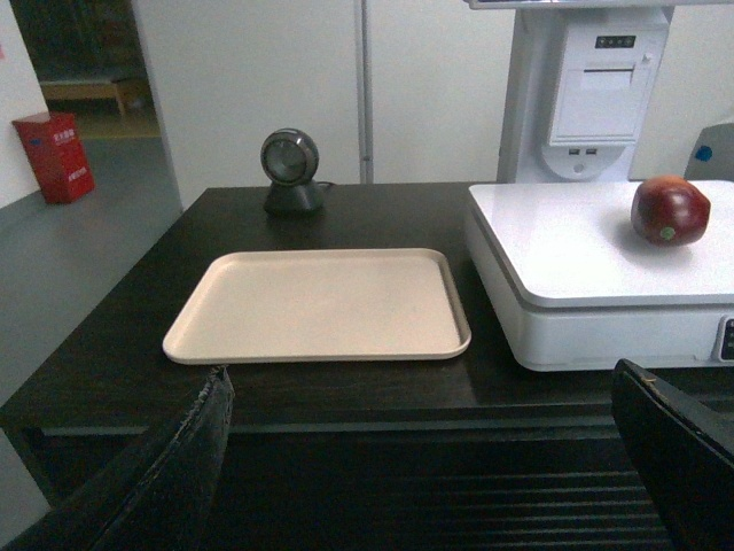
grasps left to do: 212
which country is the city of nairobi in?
kenya
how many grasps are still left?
there are 212 grasps left to do.
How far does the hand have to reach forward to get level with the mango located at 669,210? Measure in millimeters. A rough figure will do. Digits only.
303
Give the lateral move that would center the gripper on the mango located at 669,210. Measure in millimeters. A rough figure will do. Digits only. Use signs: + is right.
249
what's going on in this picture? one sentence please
a dark gripper is held over a black table with a flat beige tray, a small round dark device and a white machine that has a reddish round fruit on top.
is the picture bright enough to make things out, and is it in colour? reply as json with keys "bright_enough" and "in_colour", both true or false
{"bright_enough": true, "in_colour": true}
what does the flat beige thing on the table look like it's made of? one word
plastic
